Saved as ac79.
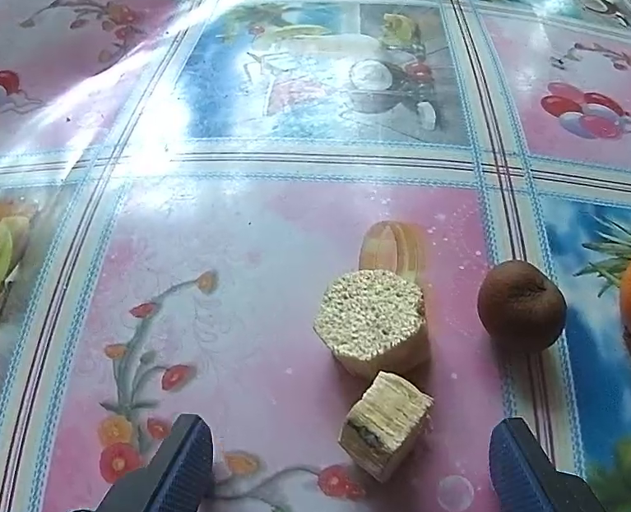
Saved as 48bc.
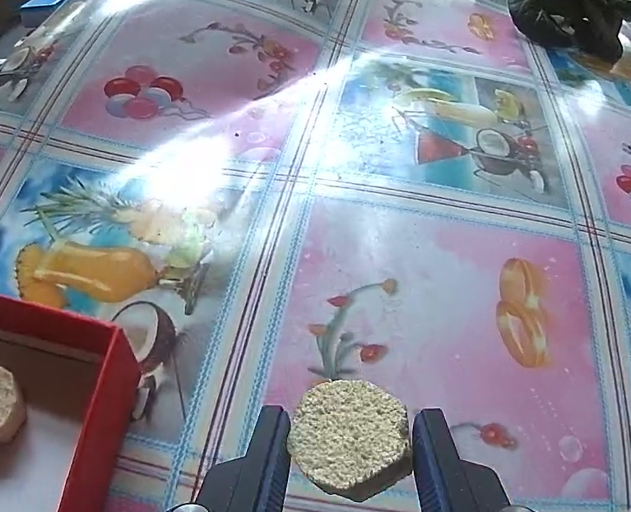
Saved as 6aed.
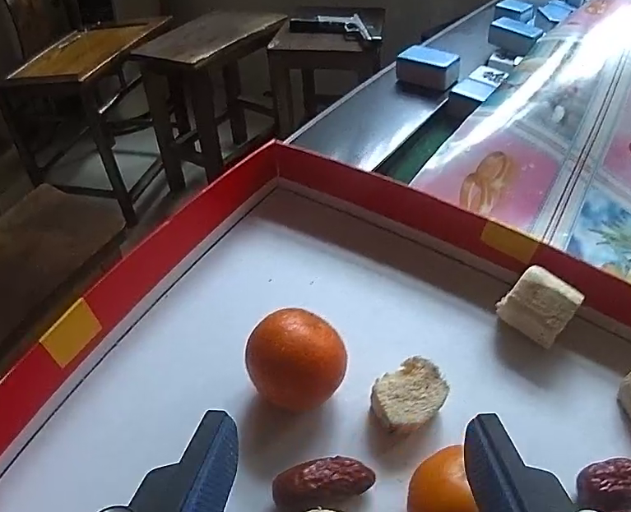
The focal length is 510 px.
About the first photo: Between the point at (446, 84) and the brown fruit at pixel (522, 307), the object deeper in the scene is the point at (446, 84).
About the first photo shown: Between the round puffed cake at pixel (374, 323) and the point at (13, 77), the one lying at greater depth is the point at (13, 77).
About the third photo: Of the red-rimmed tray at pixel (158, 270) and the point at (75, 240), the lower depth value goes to the red-rimmed tray at pixel (158, 270).
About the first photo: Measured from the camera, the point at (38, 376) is 13.5 cm away.
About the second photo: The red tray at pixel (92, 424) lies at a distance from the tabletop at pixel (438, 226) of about 16.2 cm.
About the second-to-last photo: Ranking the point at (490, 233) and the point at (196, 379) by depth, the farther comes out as the point at (490, 233).
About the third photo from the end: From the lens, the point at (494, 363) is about 13.4 cm away.
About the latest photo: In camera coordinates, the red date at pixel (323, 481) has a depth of 14.0 cm.
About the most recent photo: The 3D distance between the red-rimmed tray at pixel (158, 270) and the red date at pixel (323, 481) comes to 11.7 cm.
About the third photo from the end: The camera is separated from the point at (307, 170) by 17.9 cm.
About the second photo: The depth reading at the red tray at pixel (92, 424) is 12.7 cm.
